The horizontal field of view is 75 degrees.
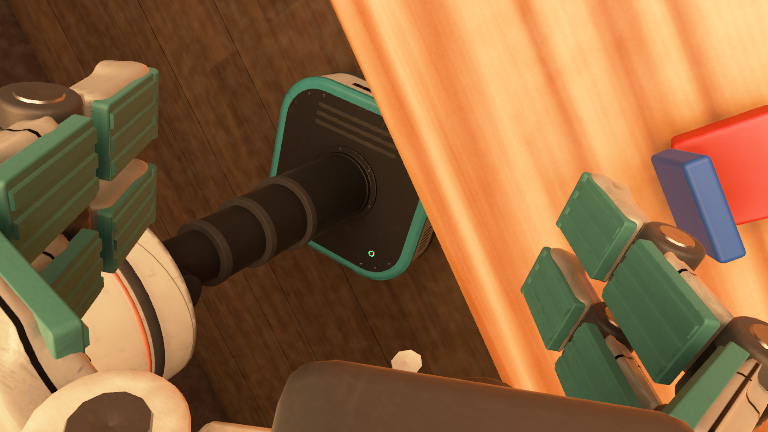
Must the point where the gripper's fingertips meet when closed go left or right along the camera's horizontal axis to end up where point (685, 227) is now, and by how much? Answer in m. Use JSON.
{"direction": "right", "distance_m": 0.181}

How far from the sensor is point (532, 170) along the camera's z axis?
370 mm

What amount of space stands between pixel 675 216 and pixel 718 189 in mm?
49

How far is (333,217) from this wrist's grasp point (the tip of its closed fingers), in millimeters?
962

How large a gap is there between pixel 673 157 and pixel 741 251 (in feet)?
0.193

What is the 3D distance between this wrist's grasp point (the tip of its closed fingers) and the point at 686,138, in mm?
240

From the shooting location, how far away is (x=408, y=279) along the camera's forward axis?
151.4cm

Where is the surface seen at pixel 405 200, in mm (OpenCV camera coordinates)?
(52, -37, 1194)

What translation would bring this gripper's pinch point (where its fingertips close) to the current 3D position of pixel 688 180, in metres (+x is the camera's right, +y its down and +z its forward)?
(0.161, -0.012, 0.105)

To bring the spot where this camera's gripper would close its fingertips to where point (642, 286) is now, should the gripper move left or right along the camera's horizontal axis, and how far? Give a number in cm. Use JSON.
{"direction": "right", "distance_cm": 6.5}

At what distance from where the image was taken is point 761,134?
27.7 cm

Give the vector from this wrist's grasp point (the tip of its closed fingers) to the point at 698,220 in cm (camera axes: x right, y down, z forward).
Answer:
(17.2, 0.9, 11.4)

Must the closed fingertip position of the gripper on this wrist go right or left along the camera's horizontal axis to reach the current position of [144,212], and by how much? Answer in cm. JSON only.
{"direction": "left", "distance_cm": 6.1}

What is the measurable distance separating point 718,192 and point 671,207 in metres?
0.048

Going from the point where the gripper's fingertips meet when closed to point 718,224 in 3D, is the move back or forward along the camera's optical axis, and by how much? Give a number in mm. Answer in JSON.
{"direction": "forward", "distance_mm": 106}

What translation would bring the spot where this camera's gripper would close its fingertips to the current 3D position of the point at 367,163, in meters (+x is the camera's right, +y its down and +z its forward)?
(-0.034, -0.121, 1.056)

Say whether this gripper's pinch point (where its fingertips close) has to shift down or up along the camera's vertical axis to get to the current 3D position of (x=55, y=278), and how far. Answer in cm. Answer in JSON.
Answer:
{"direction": "down", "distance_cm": 1.9}

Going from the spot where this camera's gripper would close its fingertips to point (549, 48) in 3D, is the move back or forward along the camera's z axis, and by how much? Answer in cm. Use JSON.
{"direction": "forward", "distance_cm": 18.8}

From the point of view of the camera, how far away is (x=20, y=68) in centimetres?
197.5

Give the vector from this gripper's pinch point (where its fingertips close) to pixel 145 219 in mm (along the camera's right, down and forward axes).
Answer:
(-63, 7, -7)
